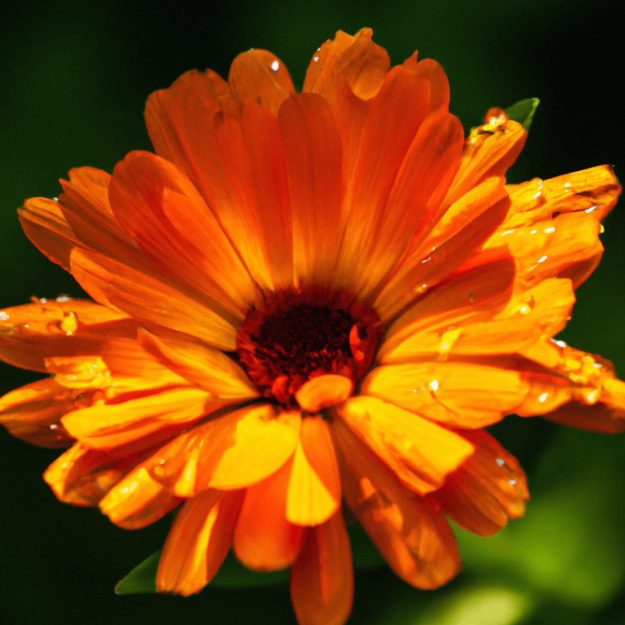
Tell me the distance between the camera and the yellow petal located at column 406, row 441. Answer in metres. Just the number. 0.087
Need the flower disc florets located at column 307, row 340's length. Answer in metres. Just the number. 0.017
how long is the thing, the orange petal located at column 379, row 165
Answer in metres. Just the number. 0.022
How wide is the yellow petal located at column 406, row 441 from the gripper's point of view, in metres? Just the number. 0.005
